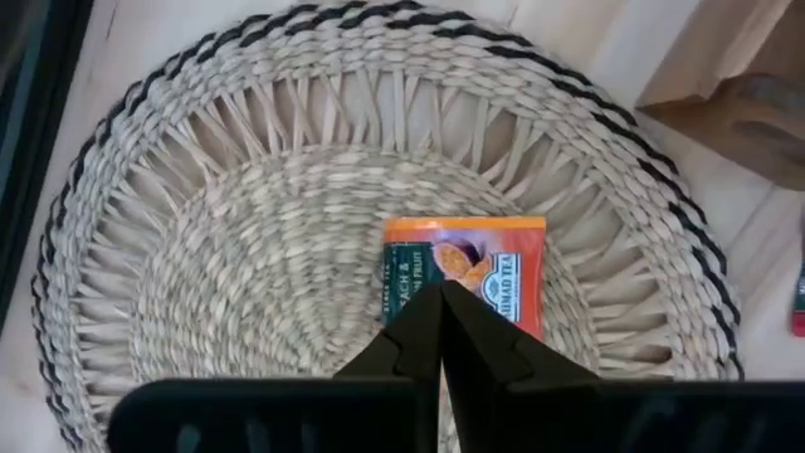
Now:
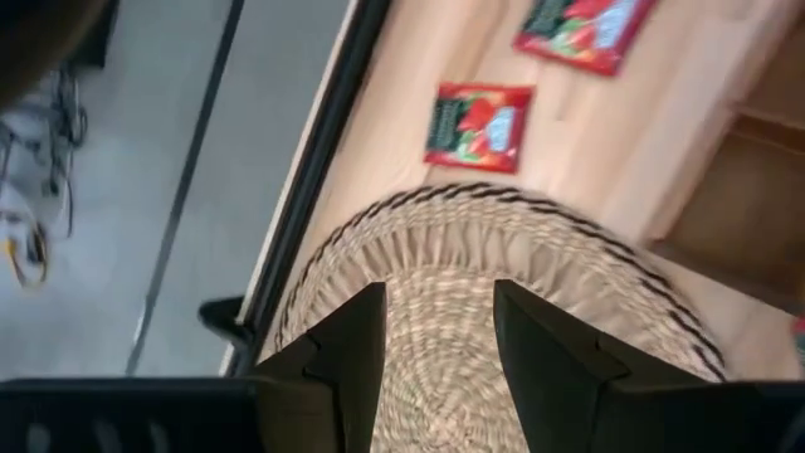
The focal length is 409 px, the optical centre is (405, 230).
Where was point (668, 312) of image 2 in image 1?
[670, 206]
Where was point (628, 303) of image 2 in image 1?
[620, 196]
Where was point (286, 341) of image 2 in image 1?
[55, 288]
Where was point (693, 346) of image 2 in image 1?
[693, 250]
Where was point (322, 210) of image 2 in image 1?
[101, 52]
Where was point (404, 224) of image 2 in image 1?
[267, 74]
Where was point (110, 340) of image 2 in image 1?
out of view
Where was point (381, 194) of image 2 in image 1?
[221, 18]
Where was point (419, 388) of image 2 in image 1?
[302, 341]
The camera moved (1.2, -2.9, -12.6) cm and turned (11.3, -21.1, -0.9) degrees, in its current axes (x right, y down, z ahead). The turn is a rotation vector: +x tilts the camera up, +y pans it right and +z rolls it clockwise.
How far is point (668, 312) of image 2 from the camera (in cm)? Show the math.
Match in image 1: (670, 206)
Lens distortion: small
With the camera's turn undone = (670, 206) rotated by (-11.3, 21.1, 0.9) degrees = (974, 303)
Disparity in x = 974 - 668 = 306 px
Pixels from centre = 974 - 405 = 569 px
Depth = (focal length · move right - pixels from centre · move ahead) / disparity = (409 · 1.2 - 569 · (-12.6)) / 306 = (490.8 - (-7169.4)) / 306 = 7660.2 / 306 = 25.0 cm
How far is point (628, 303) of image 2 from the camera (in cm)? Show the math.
Match in image 1: (620, 196)
Lens distortion: small
With the camera's turn undone = (620, 196) rotated by (-11.3, 21.1, 0.9) degrees = (875, 286)
Disparity in x = 875 - 628 = 247 px
Pixels from centre = 875 - 405 = 470 px
Depth = (focal length · move right - pixels from centre · move ahead) / disparity = (409 · 1.2 - 470 · (-12.6)) / 247 = (490.8 - (-5922)) / 247 = 6412.8 / 247 = 26.0 cm
